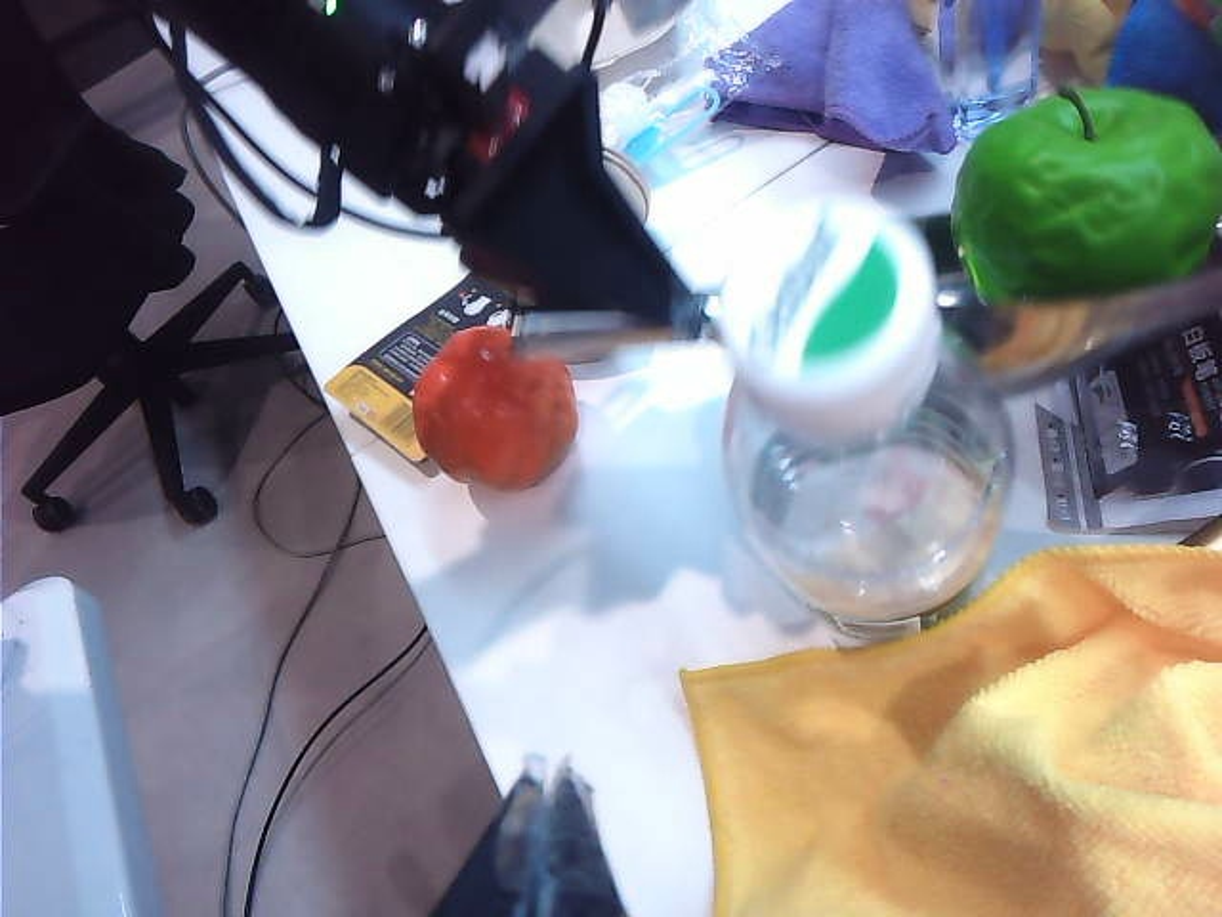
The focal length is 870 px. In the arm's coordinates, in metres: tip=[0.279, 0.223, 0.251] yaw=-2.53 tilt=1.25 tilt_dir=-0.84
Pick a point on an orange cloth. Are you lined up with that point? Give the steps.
Orange cloth: pixel (1016, 759)
Going straight down, the gripper lands: below the image
Gap right in the image ≈ 0.061 m
Gap up in the image ≈ 0.045 m
Image right, in the arm's axes = (cos(yaw), sin(yaw)) = (cos(-2.53), sin(-2.53)) = (-0.819, -0.574)
Image up, in the arm's axes = (-sin(yaw), cos(yaw)) = (0.574, -0.819)
Move = gap right * image right + gap up * image up = 0.061 * (-0.819, -0.574) + 0.045 * (0.574, -0.819) = (-0.024, -0.072) m
Goal = tip + move = (0.279, 0.223) + (-0.024, -0.072) = (0.255, 0.151) m
Length of the move = sqrt((-0.024)^2 + (-0.072)^2) = 0.076 m
Lined up (within 0.02 m)? 0.076 >= 0.02, so no
